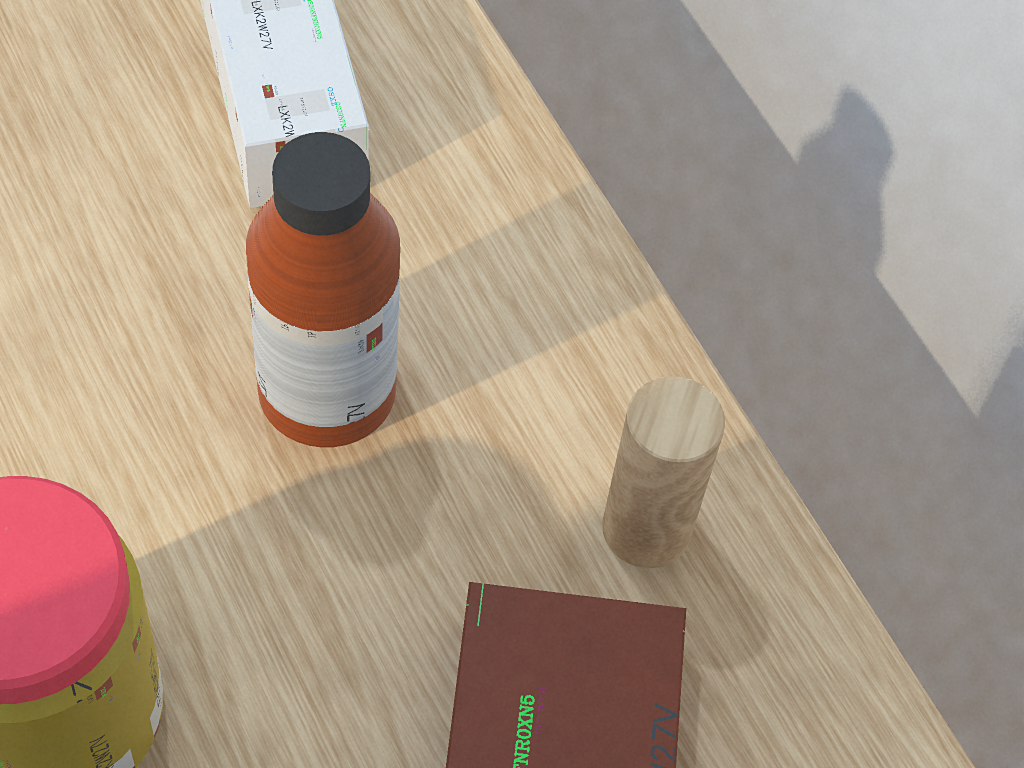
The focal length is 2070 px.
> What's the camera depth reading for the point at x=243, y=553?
roughly 71.0 cm
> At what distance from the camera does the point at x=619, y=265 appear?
roughly 78.1 cm
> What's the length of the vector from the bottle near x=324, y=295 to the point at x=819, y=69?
roughly 29.0 cm
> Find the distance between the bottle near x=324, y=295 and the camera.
roughly 65.2 cm
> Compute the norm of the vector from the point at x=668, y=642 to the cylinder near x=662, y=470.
roughly 5.9 cm
